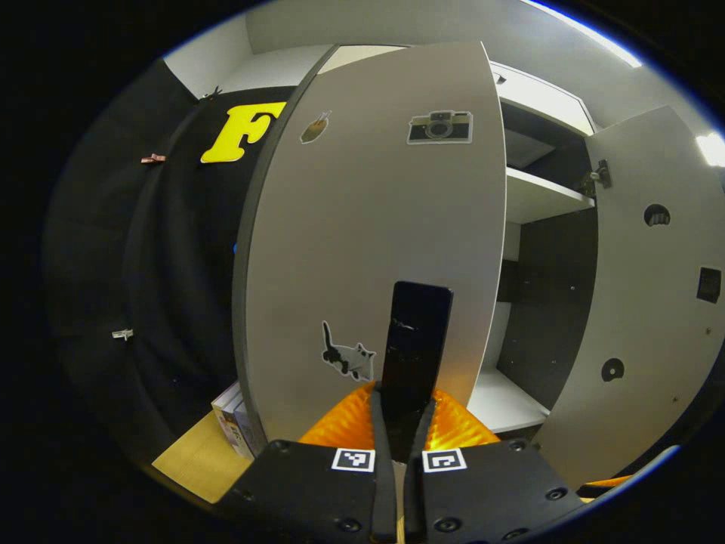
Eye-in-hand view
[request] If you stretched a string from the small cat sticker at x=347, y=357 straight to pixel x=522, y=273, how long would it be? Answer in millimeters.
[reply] approximately 224 millimetres
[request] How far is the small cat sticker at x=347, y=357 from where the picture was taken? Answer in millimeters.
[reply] approximately 142 millimetres
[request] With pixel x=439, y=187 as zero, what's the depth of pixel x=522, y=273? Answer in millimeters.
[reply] approximately 107 millimetres
